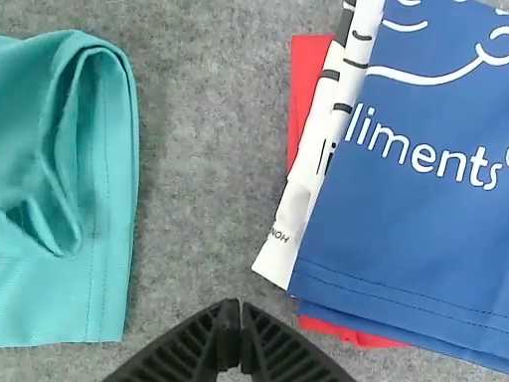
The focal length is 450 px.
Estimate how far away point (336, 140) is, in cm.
22.6
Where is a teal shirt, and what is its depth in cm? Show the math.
Pixel: (40, 116)
Opposite edges: (40, 35), (40, 343)
Size in the image = 343 - 35 = 308 px
Real size ≈ 14.7 cm
Depth = focal length * real size / size in the image = 450 * 14.7 / 308 = 21.5 cm
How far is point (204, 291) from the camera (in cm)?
25.1
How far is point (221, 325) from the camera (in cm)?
12.2
